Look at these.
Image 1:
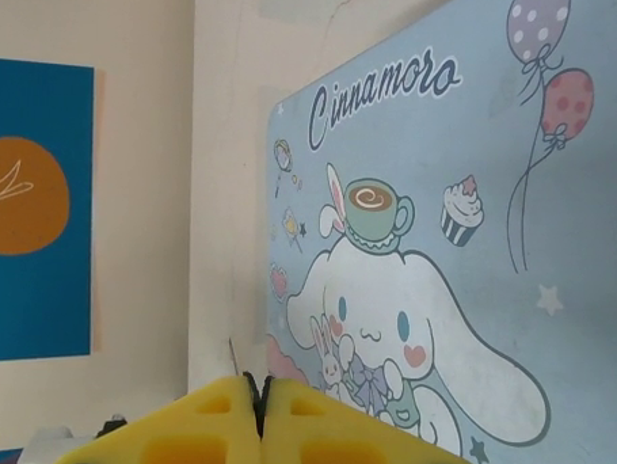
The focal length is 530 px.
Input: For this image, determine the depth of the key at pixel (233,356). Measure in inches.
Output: Depth: 21.3 inches.
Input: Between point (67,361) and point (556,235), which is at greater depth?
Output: It's point (67,361).
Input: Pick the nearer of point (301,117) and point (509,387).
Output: The nearer one is point (509,387).
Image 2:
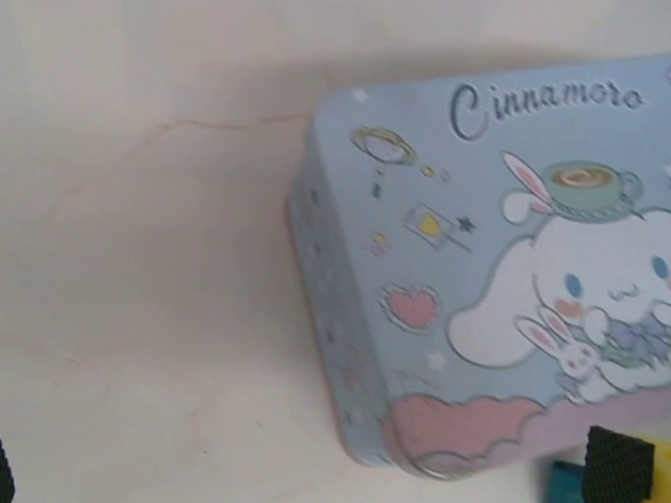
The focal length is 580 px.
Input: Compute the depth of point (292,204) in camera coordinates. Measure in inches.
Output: Somewhere near 9.6 inches.
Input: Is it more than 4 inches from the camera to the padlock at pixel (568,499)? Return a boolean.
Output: true
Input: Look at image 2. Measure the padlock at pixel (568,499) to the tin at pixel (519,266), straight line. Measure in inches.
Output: Close to 4.3 inches.
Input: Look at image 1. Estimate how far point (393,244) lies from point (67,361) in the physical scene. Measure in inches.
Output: Roughly 27.7 inches in a straight line.
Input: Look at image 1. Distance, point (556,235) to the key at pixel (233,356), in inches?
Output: About 18.5 inches, straight-line.
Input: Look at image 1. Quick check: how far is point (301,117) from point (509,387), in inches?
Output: Straight line: 5.1 inches.
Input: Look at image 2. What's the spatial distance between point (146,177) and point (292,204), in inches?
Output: About 2.7 inches apart.
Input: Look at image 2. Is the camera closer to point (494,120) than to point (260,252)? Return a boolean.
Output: true
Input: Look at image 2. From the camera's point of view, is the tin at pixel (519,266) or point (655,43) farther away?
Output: That would be point (655,43).
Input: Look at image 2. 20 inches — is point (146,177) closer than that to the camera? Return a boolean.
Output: true
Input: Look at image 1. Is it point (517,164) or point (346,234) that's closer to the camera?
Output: Closer: point (517,164)
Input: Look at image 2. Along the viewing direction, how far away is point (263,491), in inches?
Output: Estimated at 8.7 inches.
